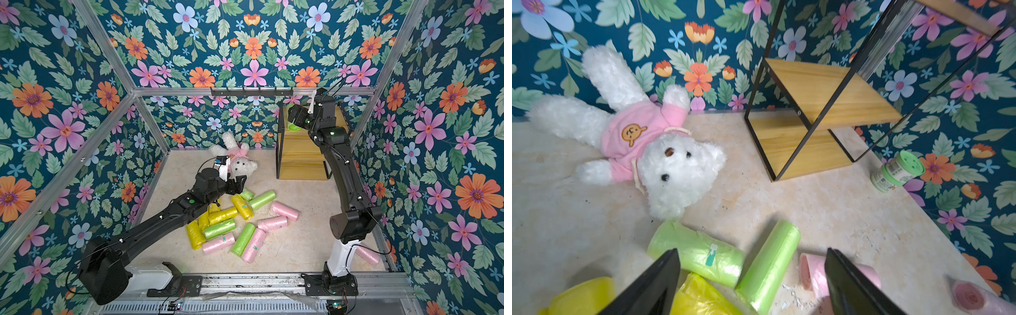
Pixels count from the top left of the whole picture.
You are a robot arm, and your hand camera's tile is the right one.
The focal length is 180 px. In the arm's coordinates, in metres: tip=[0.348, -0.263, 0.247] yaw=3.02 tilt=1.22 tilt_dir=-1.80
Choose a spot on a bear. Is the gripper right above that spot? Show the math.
Bear: pixel (675, 169)
Spot straight below the gripper: (714, 300)
Error right in the picture ≈ -0.088 m
Error up in the picture ≈ 0.143 m
Picture right, in the arm's axes = (cos(yaw), sin(yaw)) = (cos(3.02), sin(3.02)) = (-0.993, 0.121)
Picture up, in the arm's axes = (-sin(yaw), cos(yaw)) = (-0.121, -0.993)
Move = error right · picture right + error up · picture up = -0.088 · (-0.993, 0.121) + 0.143 · (-0.121, -0.993) = (0.070, -0.153) m
Target = tip + move = (0.348, -0.263) + (0.070, -0.153) = (0.418, -0.416) m
Length of the move = √(0.070² + (-0.153)²) = 0.168 m
Lined up (within 0.02 m)? 0.168 ≥ 0.02, so no
